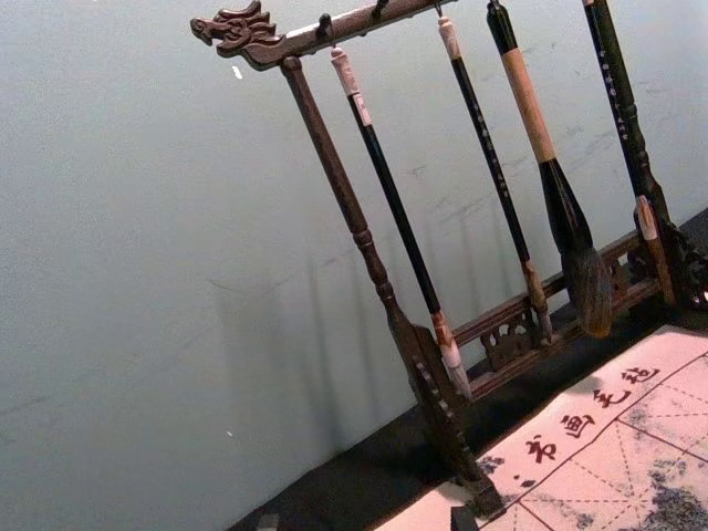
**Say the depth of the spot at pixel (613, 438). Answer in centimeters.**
26.6 cm

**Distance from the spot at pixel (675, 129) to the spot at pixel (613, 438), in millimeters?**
424 mm

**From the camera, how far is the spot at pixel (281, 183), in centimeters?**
37.0 cm

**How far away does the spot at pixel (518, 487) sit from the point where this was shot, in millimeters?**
258 mm

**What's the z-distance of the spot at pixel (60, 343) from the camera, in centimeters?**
32.8 cm

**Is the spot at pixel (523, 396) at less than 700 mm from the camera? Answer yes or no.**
yes

